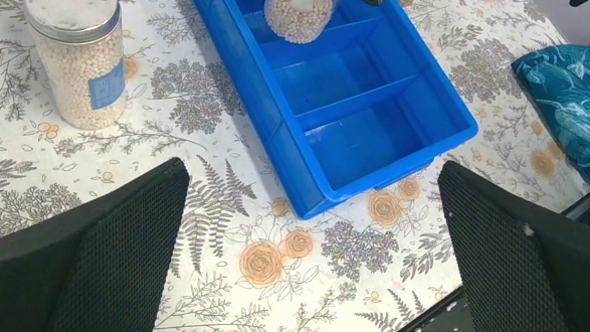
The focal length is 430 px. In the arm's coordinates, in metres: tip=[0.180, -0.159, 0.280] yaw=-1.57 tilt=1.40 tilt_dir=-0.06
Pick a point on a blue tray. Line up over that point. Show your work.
Blue tray: pixel (344, 140)
Where the gripper would land: (212, 282)
Gap right in the picture ≈ 0.126 m
Gap up in the picture ≈ 0.157 m
Picture right, in the arm's axes = (cos(yaw), sin(yaw)) = (cos(-1.57), sin(-1.57)) = (0.001, -1.000)
Picture up, in the arm's axes = (-sin(yaw), cos(yaw)) = (1.000, 0.001)
Move = gap right · picture right + gap up · picture up = 0.126 · (0.001, -1.000) + 0.157 · (1.000, 0.001) = (0.157, -0.126) m
Target = tip + move = (0.180, -0.159) + (0.157, -0.126) = (0.337, -0.285) m
Length of the move = √(0.157² + (-0.126)²) = 0.201 m
Lined up before the move (within 0.02 m)? 0.201 ≥ 0.02, so no
